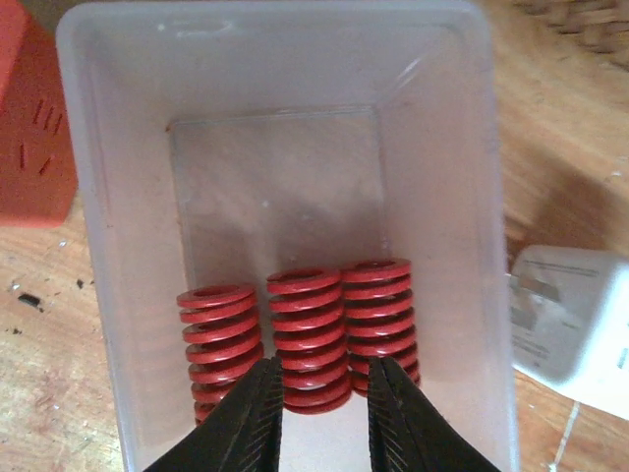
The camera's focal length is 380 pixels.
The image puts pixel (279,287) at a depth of 0.14 m.
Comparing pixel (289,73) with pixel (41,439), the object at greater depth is pixel (41,439).
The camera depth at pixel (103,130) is 0.10 m.
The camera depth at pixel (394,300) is 0.15 m.
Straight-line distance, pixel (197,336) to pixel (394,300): 0.07 m.
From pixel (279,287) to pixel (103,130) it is 0.08 m.
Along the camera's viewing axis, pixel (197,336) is 0.14 m out.
